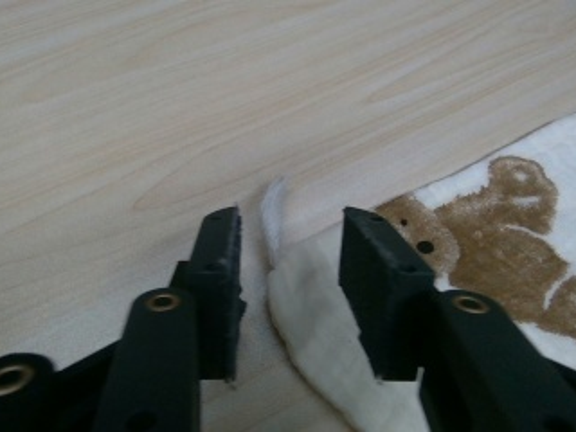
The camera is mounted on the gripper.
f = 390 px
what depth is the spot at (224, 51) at About 16.9 centimeters.
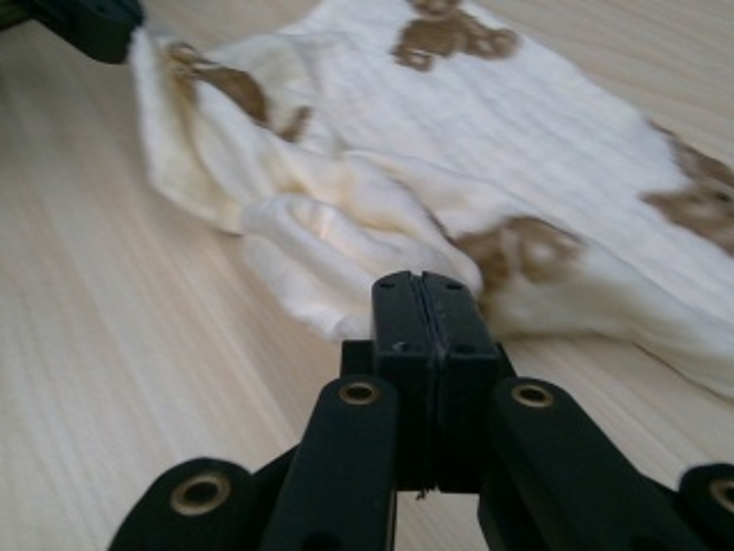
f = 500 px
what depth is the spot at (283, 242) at About 14.5 centimeters.
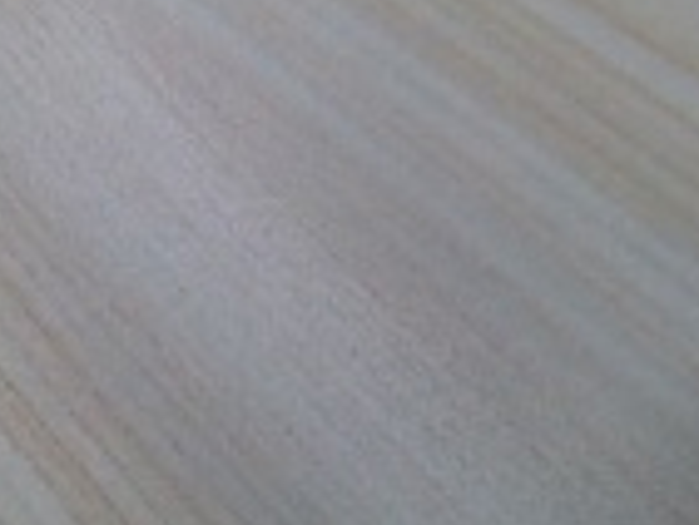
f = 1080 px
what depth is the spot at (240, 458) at About 9.9 centimeters.
